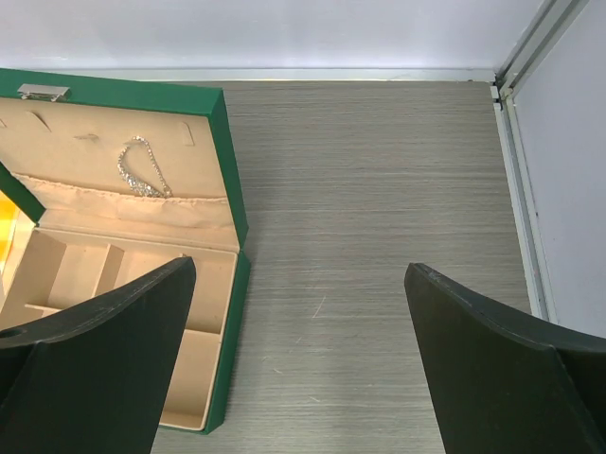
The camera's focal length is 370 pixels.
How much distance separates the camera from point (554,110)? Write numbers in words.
seventeen inches
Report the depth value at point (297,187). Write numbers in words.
eighteen inches
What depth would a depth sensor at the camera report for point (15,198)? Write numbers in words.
fourteen inches
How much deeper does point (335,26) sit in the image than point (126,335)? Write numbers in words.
fifteen inches
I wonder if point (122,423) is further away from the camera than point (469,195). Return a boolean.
false
